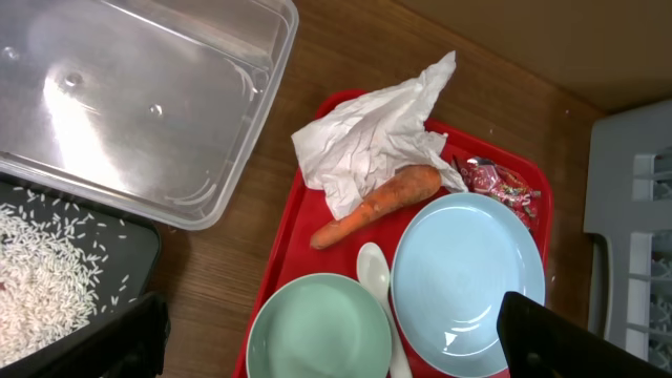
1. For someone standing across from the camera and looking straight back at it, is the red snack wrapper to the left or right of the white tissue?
Left.
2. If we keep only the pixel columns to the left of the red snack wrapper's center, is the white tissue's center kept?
Yes.
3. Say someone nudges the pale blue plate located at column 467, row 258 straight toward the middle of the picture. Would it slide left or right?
Left.
